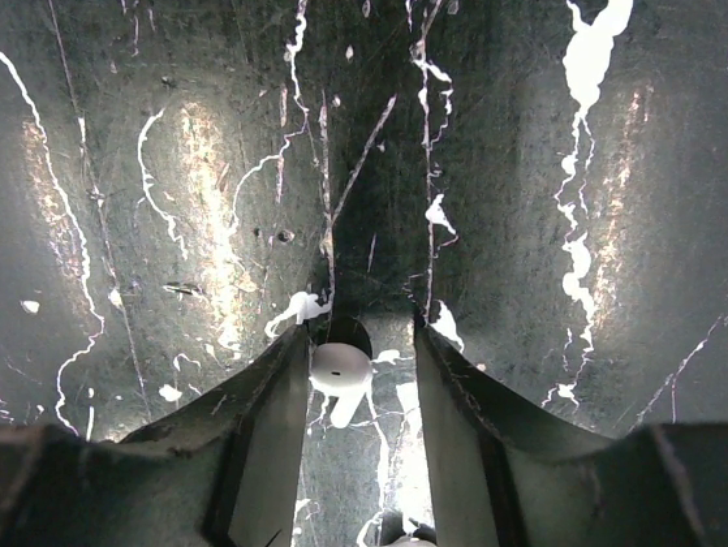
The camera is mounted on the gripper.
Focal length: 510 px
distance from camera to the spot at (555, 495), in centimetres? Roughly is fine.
The depth is 5 centimetres.
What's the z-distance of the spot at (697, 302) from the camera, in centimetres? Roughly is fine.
Depth: 14 centimetres.
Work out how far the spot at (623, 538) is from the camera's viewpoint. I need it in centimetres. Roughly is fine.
Around 4 centimetres.
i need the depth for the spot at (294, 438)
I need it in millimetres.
The camera is 121 millimetres from the spot at (294, 438).
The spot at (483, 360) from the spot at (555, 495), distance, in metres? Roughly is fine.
I get 0.11 metres.
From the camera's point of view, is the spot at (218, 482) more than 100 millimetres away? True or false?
False.
